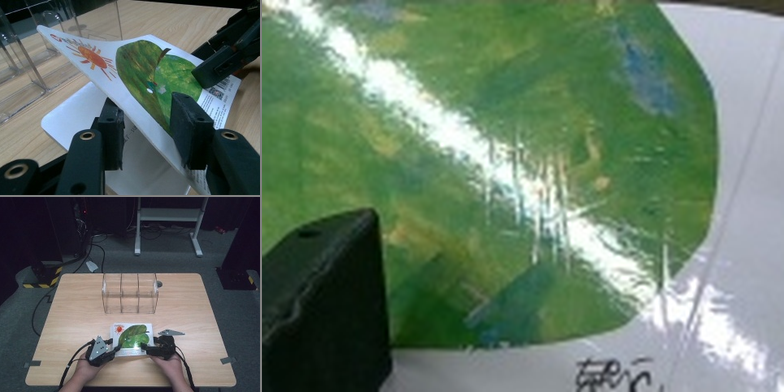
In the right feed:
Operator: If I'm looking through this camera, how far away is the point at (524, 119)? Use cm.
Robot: Around 9.2 centimetres.
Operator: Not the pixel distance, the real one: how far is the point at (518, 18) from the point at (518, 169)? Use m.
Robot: 0.020 metres or so.
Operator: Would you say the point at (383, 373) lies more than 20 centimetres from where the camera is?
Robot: nope
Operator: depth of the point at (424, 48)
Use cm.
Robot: Around 10.2 centimetres.
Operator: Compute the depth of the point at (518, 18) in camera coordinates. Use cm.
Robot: It's about 9.5 centimetres away.
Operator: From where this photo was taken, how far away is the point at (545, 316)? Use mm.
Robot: It's about 85 millimetres away.
